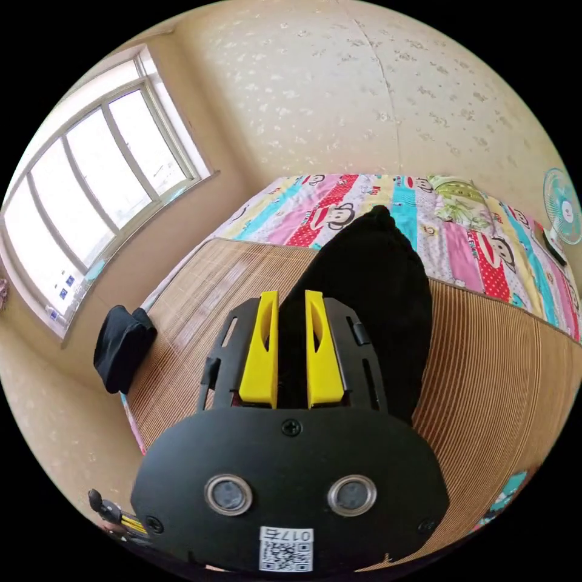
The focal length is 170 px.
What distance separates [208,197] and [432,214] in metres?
1.522

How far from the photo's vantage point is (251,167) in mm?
1228

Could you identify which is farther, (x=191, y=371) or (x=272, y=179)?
(x=272, y=179)

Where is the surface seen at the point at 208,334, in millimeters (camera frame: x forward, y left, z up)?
(479, 257, -110)

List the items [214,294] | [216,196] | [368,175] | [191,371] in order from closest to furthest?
[191,371] < [214,294] < [368,175] < [216,196]

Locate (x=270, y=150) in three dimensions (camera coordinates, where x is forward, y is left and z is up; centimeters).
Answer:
(102.3, 16.8, 114.0)

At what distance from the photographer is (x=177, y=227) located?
1084 mm

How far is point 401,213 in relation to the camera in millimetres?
536

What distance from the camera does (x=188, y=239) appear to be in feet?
3.858

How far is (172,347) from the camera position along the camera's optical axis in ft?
1.620

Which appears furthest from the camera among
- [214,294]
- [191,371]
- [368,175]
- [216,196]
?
[216,196]

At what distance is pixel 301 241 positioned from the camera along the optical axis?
0.598 m

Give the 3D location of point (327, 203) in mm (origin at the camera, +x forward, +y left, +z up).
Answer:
(722, -163, 446)

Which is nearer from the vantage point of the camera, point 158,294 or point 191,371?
point 191,371

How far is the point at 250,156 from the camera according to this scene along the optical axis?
1.127 meters

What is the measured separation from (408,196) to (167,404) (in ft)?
4.009

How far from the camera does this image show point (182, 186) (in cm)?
115.5

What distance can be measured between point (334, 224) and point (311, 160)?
0.767m

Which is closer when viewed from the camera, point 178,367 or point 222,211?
point 178,367

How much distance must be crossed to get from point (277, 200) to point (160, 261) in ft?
3.204

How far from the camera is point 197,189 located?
109.5 centimetres

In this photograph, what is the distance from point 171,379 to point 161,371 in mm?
71

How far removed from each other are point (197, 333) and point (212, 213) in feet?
3.877
